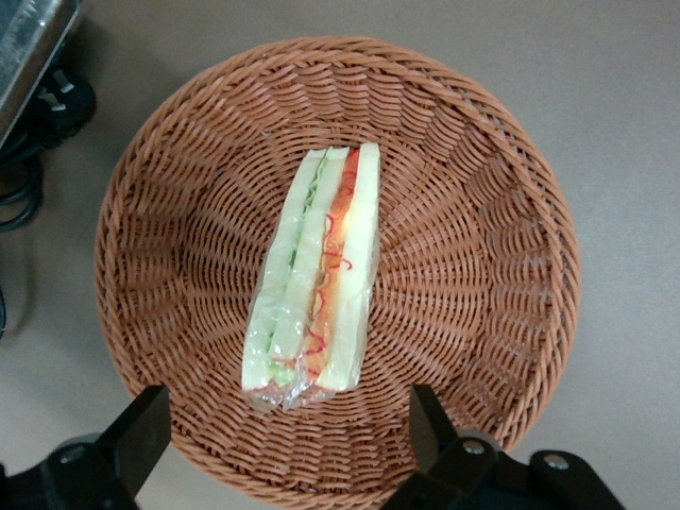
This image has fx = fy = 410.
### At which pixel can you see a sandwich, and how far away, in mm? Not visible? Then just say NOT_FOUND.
(313, 283), 196 millimeters

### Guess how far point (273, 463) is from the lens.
That's 286 millimeters.

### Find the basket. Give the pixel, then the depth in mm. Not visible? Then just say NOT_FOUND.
(479, 266), 274 millimeters

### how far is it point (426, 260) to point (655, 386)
Somewhere around 181 millimeters.

